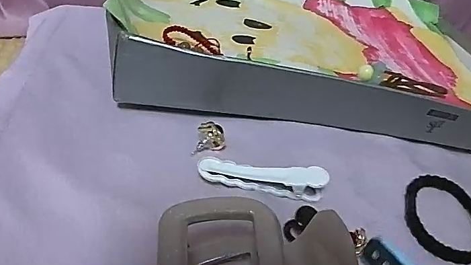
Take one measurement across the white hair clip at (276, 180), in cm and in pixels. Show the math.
True size: about 5.7 cm
Endpoints: (198, 174), (327, 185)
Size in the image = sqrt((327 - 198)^2 + (185 - 174)^2) = 129 px
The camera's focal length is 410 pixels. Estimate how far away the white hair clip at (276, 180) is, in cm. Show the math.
Depth = focal length * true size / size in the image = 410 * 5.7 / 129 = 18.1 cm
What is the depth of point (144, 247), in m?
0.147
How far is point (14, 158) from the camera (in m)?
0.157
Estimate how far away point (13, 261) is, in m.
0.126
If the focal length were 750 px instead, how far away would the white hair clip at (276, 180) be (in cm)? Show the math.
Depth = focal length * true size / size in the image = 750 * 5.7 / 129 = 33.1 cm
